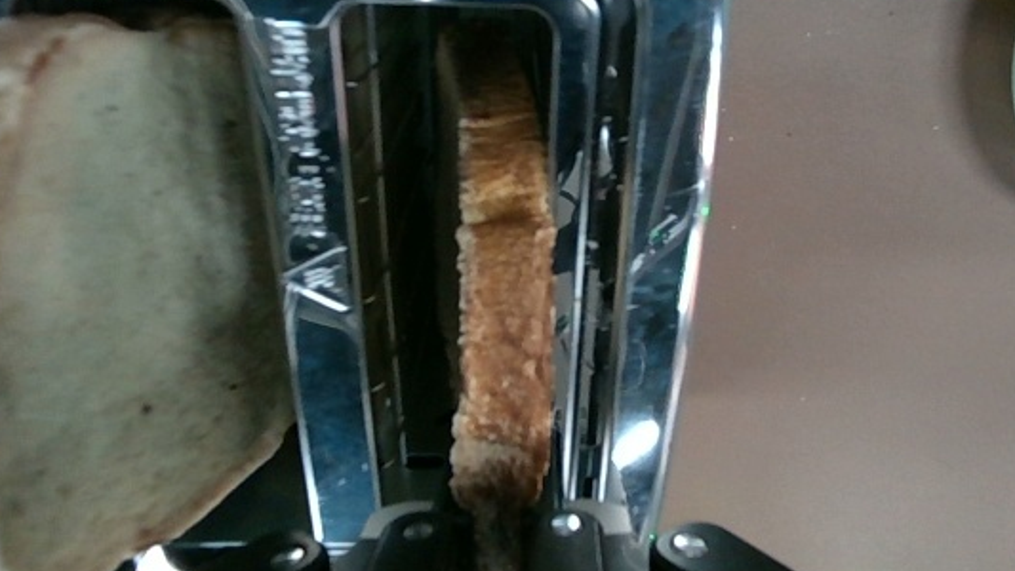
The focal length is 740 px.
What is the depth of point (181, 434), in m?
0.145
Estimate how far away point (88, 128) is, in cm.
11.6
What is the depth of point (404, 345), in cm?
17.2
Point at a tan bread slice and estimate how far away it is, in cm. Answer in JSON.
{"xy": [117, 394], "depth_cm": 12.6}
